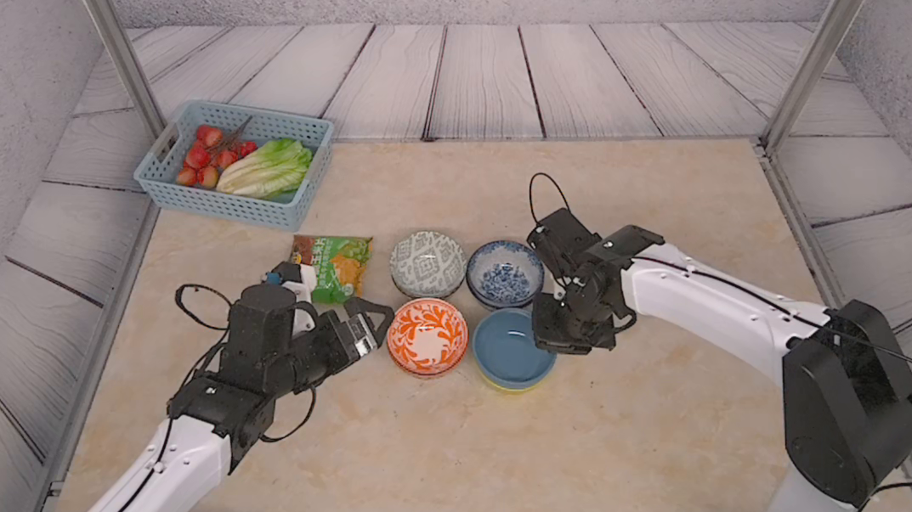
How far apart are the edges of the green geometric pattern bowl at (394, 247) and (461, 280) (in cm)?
11.5
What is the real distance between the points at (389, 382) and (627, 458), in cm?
33.8
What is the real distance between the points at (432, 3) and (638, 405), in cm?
69.3
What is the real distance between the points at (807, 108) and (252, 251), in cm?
102.5
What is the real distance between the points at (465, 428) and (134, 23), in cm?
83.6
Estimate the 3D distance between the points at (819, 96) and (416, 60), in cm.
72.4
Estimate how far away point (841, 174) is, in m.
1.094
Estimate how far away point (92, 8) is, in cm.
101.5
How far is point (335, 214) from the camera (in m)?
1.133
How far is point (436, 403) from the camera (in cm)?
90.5
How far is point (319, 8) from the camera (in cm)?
105.9
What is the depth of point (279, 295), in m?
0.668
